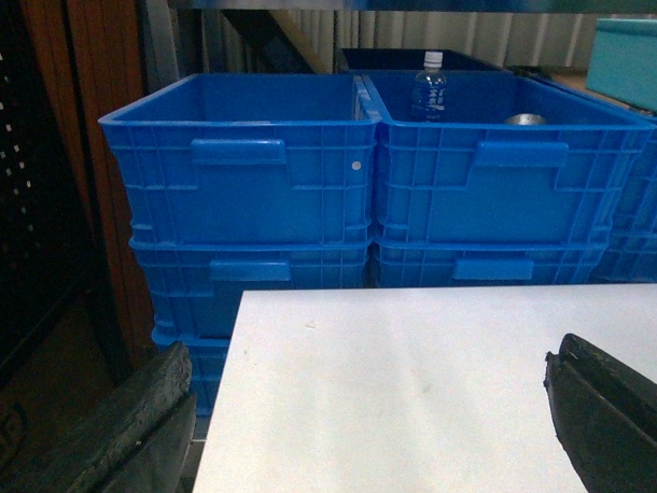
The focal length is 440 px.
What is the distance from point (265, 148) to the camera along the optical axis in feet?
1.579

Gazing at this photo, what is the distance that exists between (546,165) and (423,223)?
0.155m

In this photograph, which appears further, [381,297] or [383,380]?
[381,297]

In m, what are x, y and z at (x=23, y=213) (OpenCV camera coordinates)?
(-0.570, -0.061, 0.821)

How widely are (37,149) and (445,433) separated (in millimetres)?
886

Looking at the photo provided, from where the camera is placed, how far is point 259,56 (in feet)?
4.171

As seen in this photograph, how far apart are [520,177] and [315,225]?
0.255 m

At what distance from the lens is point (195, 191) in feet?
1.704

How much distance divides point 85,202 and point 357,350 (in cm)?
75.7

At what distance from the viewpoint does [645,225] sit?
0.592m

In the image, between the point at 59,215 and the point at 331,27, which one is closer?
the point at 59,215

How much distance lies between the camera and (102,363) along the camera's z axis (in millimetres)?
1068

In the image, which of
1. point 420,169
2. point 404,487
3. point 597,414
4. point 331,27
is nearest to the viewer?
point 597,414

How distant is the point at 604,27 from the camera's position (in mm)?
658

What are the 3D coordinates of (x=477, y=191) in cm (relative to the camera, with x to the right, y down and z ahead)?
(18.2, -6.8, 53.0)

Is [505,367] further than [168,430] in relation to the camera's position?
Yes

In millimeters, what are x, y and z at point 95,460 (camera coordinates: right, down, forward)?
(-38, 35, 71)

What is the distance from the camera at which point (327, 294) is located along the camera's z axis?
560 mm

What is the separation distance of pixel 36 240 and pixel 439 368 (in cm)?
80.3

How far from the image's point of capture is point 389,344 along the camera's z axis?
1.564 feet

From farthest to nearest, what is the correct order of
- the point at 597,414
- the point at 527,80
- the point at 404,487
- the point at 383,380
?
the point at 527,80 → the point at 383,380 → the point at 404,487 → the point at 597,414

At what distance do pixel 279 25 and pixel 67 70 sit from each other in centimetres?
59.7

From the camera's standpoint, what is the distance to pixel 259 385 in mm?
425
